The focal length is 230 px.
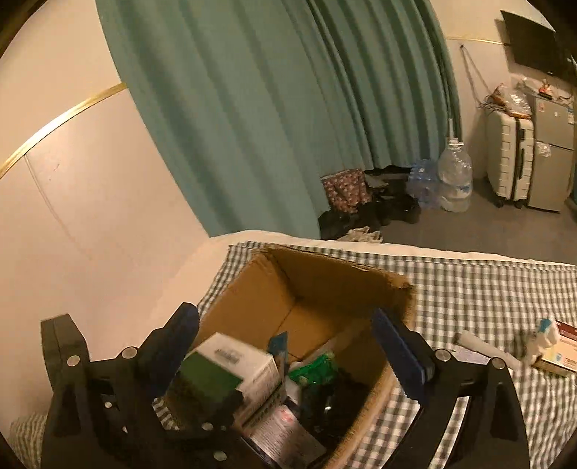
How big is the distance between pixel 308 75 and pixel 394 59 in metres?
0.729

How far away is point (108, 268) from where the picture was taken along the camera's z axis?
408 millimetres

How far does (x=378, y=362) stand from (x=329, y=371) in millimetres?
70

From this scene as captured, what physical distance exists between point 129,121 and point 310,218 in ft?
3.166

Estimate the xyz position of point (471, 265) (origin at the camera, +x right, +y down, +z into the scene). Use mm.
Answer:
(320, 51, 300)

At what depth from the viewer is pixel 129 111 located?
410 mm

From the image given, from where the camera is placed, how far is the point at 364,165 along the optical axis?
1.856 meters

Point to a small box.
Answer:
(560, 349)

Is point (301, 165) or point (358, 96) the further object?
point (358, 96)

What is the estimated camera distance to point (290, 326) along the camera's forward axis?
0.365 m

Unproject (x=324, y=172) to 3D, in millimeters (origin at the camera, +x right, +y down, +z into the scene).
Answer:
(242, -418, 1480)

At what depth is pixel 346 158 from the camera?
166.3 centimetres

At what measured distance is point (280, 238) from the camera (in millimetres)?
555

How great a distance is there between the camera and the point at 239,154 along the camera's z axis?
80.2 cm

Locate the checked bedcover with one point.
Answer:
(490, 297)

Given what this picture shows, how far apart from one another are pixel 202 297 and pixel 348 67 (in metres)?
1.821

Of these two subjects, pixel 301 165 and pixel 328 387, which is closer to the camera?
pixel 328 387

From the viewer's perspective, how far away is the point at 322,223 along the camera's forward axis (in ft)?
4.669

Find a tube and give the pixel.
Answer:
[487,349]

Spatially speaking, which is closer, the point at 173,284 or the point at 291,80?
the point at 173,284
